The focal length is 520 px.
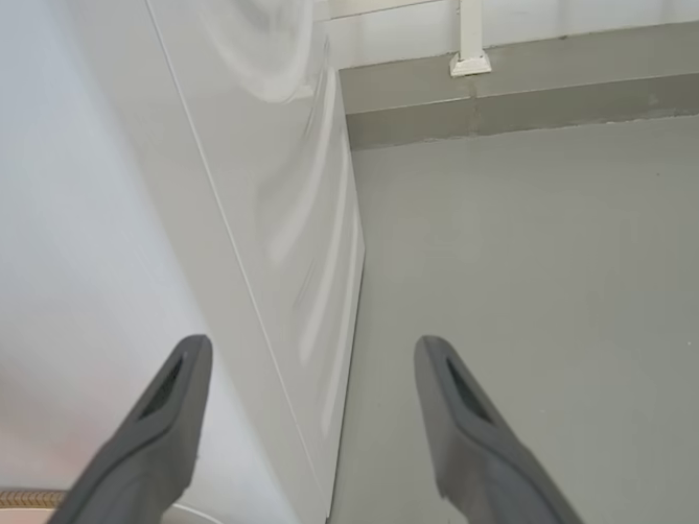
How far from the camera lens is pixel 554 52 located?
1.13m

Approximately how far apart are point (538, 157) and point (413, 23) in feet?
1.39

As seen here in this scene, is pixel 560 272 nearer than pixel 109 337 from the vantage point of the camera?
No

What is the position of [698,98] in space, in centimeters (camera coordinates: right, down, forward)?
(60.1, -28.1, 97.0)

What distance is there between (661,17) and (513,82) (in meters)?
0.40

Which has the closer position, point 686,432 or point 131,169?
point 131,169

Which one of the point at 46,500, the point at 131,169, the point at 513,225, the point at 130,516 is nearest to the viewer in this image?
the point at 130,516

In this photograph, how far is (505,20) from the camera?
1.19 metres

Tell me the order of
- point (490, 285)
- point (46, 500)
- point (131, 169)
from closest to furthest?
point (131, 169), point (46, 500), point (490, 285)

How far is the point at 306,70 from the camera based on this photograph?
46.3 cm

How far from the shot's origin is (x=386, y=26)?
45.70 inches

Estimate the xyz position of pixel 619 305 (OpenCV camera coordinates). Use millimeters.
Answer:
(322, 54, 650)

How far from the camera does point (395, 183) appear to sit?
956mm

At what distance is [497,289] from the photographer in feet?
2.30

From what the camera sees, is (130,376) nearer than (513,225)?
Yes

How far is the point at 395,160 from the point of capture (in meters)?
1.02

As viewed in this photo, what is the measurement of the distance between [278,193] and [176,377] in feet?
0.89

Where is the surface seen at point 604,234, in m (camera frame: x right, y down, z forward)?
(0.354, -0.037, 0.764)

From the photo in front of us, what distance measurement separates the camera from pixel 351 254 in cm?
66.9

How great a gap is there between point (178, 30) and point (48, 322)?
149mm

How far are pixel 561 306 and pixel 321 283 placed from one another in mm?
343

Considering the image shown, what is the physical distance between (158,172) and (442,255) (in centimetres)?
61.2

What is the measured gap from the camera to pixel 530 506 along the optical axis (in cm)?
7.0
